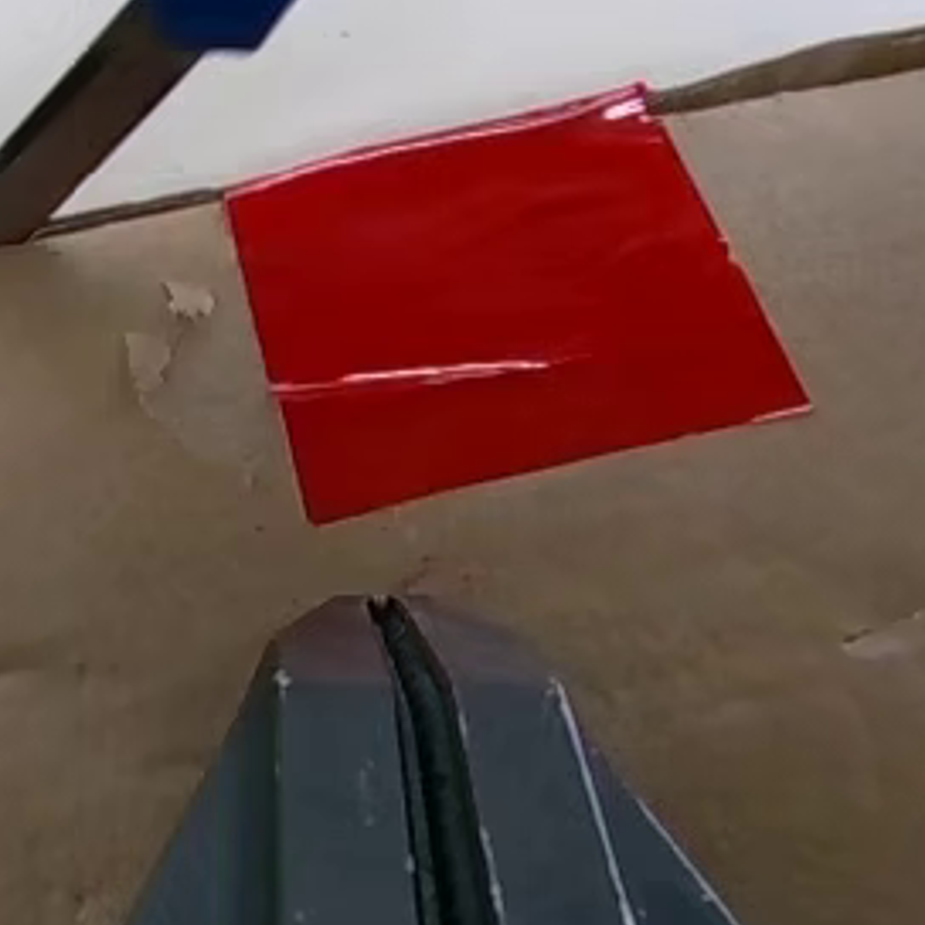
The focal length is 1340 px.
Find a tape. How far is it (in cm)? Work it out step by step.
Location: (515, 348)
Opposite edges: (268, 356), (725, 247)
Apparent size = √((725 − 268)² + (356 − 247)²) = 470 px
Actual size ≈ 4.4 cm
Depth = focal length × actual size ÷ apparent size = 1340 × 4.4 ÷ 470 = 12.5 cm
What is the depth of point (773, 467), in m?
0.111
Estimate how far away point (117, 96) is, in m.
0.132
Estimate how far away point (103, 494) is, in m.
0.118
